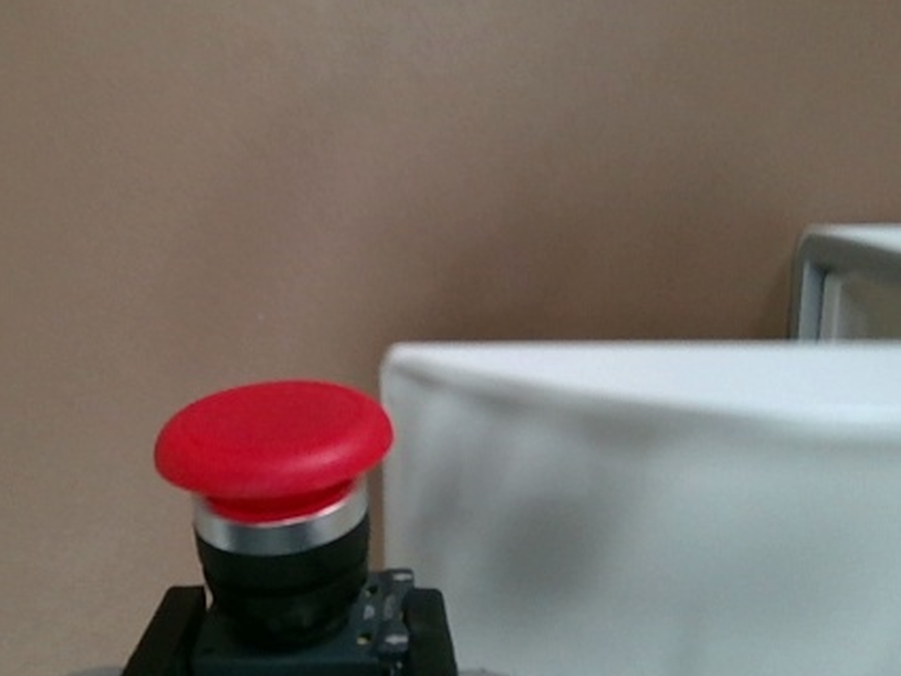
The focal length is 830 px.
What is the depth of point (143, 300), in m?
0.364
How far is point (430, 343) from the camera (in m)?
0.357
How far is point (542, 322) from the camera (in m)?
0.352
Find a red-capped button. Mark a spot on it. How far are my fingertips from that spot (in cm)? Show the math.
Where the fingertips would meet: pixel (308, 638), depth ≈ 16.4 cm
Red-capped button: pixel (275, 451), depth ≈ 12.6 cm
Ahead = object depth − fingertip depth = 12.6 − 16.4 = -3.8 cm
Right of the fingertips ≈ -0.3 cm
Down from the fingertips ≈ -4.3 cm
Total distance = √(ahead² + right² + down²) = √((-3.8)² + (-0.3)² + (-4.3)²) = 5.7 cm
